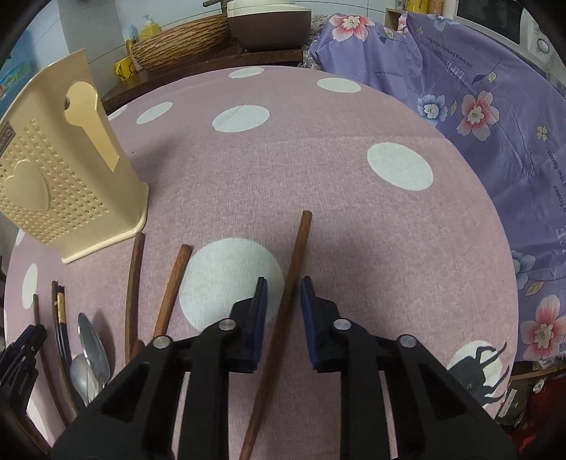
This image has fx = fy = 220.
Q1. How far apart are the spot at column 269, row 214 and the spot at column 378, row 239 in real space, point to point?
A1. 8.1 centimeters.

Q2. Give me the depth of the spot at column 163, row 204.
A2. 17.3 centimeters.

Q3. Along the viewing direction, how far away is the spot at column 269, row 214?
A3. 16.1 centimeters.

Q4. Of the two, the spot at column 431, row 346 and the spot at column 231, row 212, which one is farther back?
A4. The spot at column 231, row 212.

